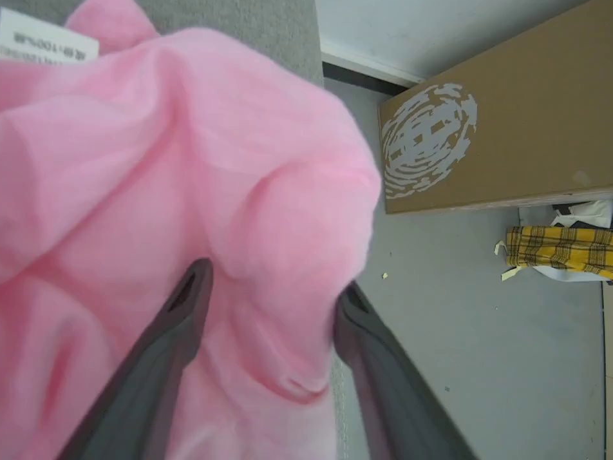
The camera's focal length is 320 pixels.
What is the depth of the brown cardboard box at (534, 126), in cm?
44.9
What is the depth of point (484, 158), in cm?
48.5
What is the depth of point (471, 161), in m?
0.505
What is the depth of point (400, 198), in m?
0.631
